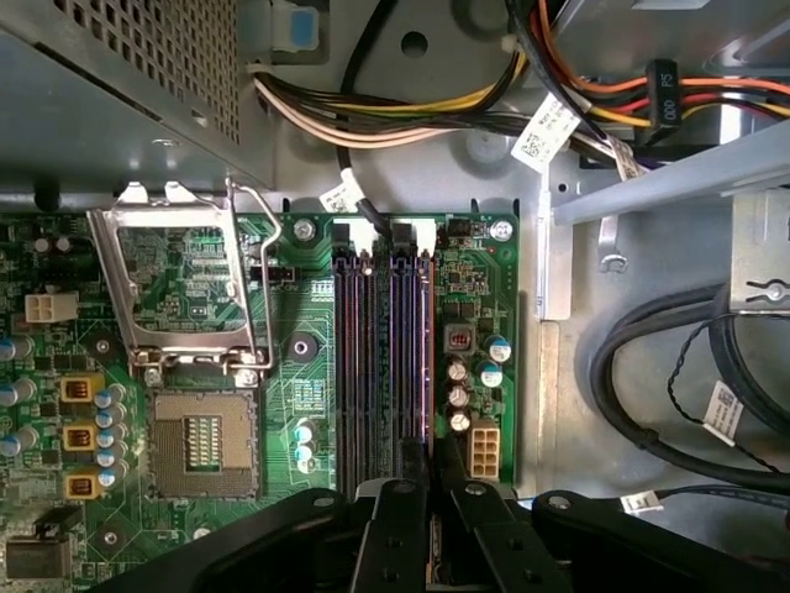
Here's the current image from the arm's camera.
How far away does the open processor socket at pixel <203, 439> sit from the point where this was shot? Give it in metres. About 0.185 m.
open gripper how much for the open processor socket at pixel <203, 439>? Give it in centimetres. About 4.0 cm.
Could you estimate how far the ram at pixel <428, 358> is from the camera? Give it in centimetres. About 17.0 cm.
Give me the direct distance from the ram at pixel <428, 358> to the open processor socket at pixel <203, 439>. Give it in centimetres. About 9.2 cm.
